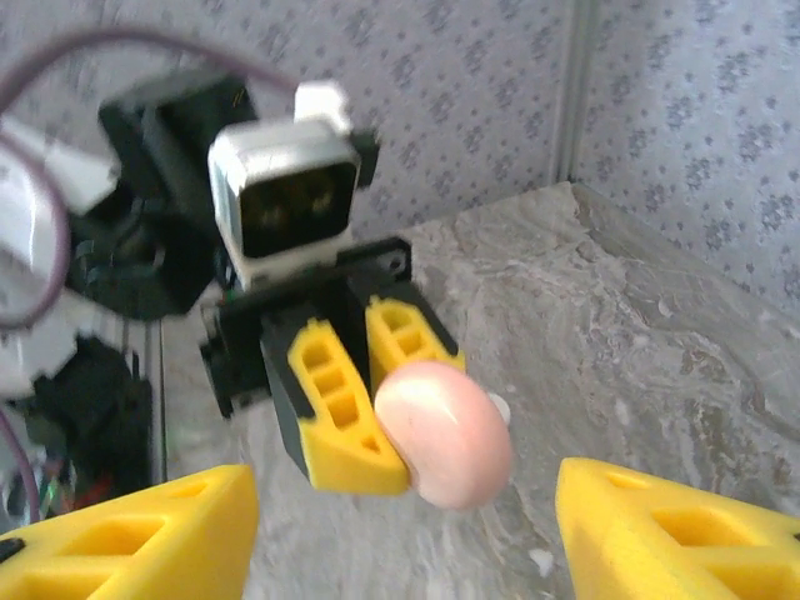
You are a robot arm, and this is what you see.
What side-to-side motion aligns the claw with the earbud @ (443, 424)? Measure in cm.
Answer:
Right: 1.1 cm
